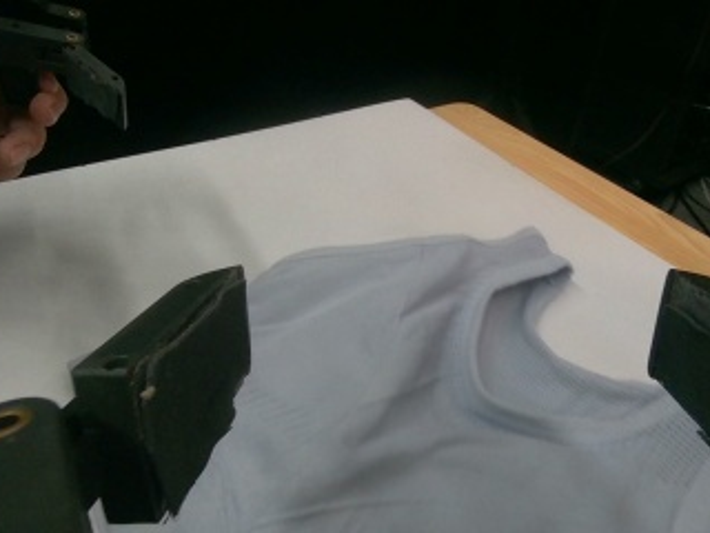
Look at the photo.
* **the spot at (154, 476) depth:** 67mm
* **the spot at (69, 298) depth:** 351mm
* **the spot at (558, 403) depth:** 259mm
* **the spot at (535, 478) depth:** 220mm
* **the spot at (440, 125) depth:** 563mm
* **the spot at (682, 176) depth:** 1492mm
